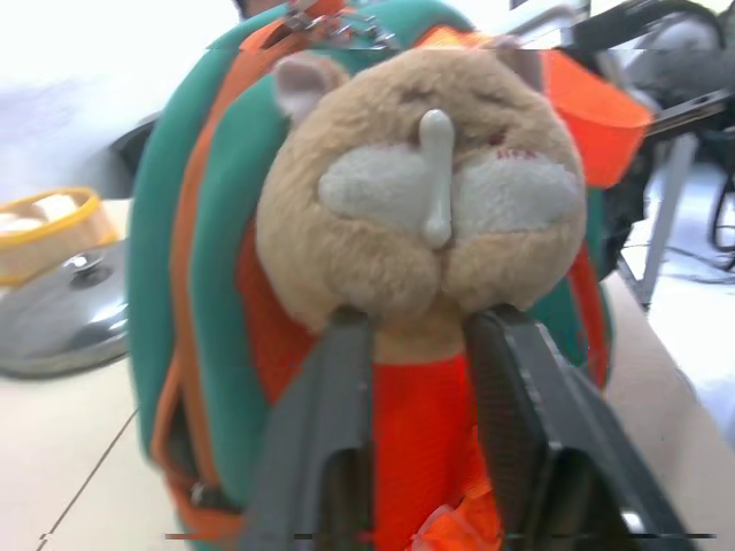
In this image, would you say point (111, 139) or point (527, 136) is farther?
point (111, 139)

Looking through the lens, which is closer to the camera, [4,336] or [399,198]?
[399,198]

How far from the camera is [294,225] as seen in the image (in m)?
0.092

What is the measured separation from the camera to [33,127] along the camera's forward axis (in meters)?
0.740

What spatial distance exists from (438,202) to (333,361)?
40mm

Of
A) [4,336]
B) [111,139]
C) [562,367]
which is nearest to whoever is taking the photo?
[562,367]

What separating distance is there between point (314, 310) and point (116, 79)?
3.220 ft

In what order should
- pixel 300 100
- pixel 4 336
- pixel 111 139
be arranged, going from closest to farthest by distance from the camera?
pixel 300 100 → pixel 4 336 → pixel 111 139

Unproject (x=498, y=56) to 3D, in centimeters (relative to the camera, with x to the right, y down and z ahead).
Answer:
(2.9, -4.9, 9.9)

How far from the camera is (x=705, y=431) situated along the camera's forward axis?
304 mm

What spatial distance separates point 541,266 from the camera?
0.091m

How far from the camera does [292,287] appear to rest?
95 mm

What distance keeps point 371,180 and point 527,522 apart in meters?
0.065

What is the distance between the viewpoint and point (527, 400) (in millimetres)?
66

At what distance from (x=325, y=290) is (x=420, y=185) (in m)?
0.029

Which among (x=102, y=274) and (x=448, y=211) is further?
(x=102, y=274)

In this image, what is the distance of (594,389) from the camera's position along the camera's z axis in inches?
2.65

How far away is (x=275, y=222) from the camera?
0.310 feet

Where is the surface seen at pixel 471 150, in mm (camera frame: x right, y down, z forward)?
(22, -26, 95)

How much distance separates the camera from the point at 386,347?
9.5cm

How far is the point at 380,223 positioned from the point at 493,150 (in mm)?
28

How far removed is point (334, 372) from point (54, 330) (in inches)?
17.91

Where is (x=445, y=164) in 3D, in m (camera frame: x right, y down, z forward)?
(0.016, -0.023, 0.093)
